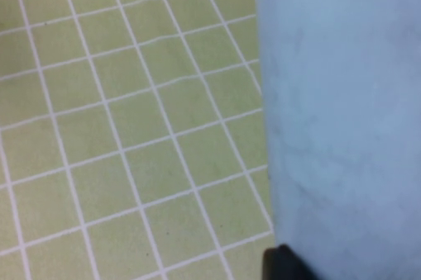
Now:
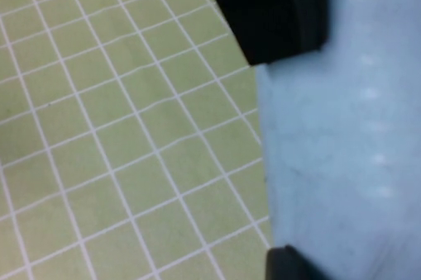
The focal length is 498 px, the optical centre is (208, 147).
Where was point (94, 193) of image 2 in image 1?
[85, 121]
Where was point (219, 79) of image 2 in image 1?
[226, 23]
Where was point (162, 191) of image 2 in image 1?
[155, 128]
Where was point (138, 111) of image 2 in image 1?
[138, 44]
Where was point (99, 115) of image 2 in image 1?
[97, 42]
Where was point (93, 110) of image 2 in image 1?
[92, 36]
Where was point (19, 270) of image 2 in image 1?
[0, 187]
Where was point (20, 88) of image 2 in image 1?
[16, 3]
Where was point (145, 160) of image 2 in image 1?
[142, 95]
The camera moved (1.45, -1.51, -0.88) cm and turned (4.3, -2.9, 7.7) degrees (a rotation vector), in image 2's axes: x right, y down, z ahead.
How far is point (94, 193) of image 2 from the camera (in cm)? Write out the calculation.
In image 1: (85, 121)
Lens distortion: small
With the camera's turn undone = (85, 121) rotated by (-4.3, 2.9, -7.7) degrees = (112, 173)
Parallax in y = 173 - 193 = -20 px
Pixels from centre = 173 - 147 = 26 px
Depth = (focal length * move down - pixels from centre * move ahead) / parallax = (498 * (-1.51) - 26 * (-0.88)) / (-20) = (-751.98 - (-22.88)) / (-20) = -729.1 / (-20) = 36.5 cm
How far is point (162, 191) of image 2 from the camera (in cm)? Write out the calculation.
In image 1: (155, 128)
Lens distortion: small
With the camera's turn undone = (155, 128) rotated by (-4.3, 2.9, -7.7) degrees = (181, 171)
Parallax in y = 171 - 191 = -20 px
Pixels from centre = 171 - 147 = 24 px
Depth = (focal length * move down - pixels from centre * move ahead) / parallax = (498 * (-1.51) - 24 * (-0.88)) / (-20) = (-751.98 - (-21.12)) / (-20) = -730.86 / (-20) = 36.5 cm
